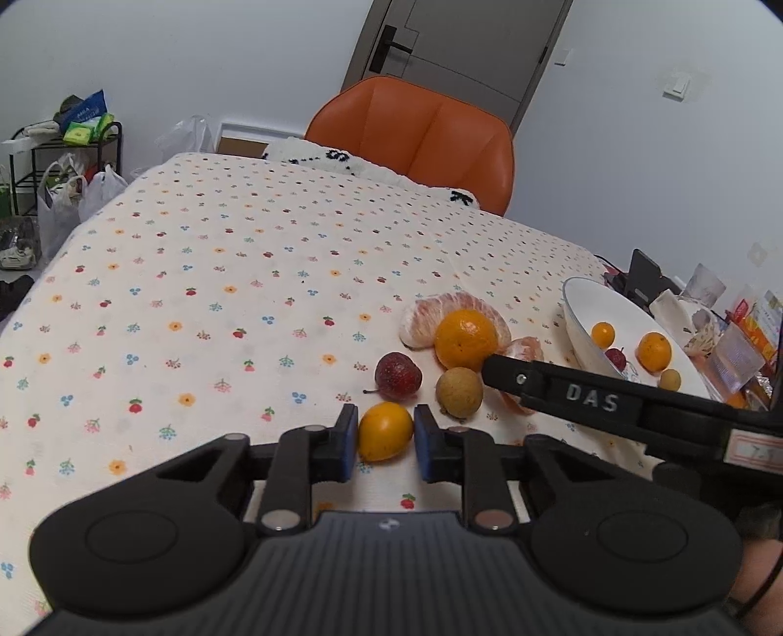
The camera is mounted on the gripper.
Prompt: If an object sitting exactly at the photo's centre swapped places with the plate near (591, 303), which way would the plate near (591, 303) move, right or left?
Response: Left.

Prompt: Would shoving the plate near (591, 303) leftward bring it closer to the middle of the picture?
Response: Yes.

